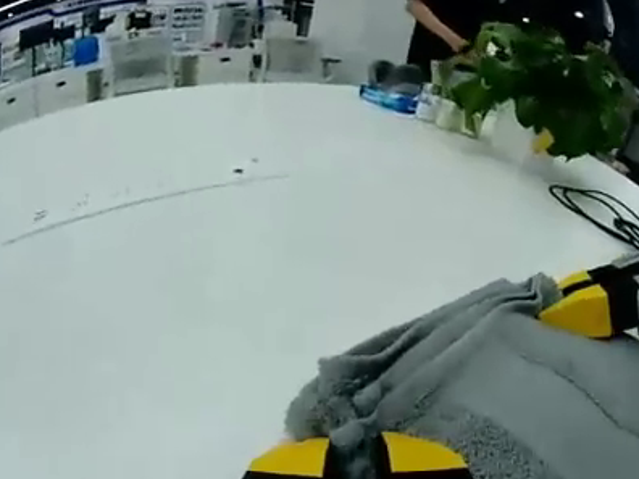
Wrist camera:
Work out how far pixel (431, 458) is from the camera's viewpoint. I need it in inches. Round it. Write numbers in words.

three inches

what depth is pixel (258, 276) at
I need it in inches. Round it. Write numbers in words.

eight inches

How far do you reckon pixel (392, 313) is from pixel (258, 276) (inches)? Round it. Write numbers in words.

three inches

Figure out whether pixel (605, 357) or pixel (376, 244) is nearer the camera.

pixel (605, 357)

Tell me the distance from the viewpoint to pixel (394, 234). I need it in inches. Round it. Write numbers in words.

ten inches

Estimate the distance between the camera and pixel (392, 313). I need it in inches. Round it. Write numbers in words.

seven inches

At what distance from the camera does pixel (570, 194) appear (inches)? Round it. Write numbers in words.

twenty inches

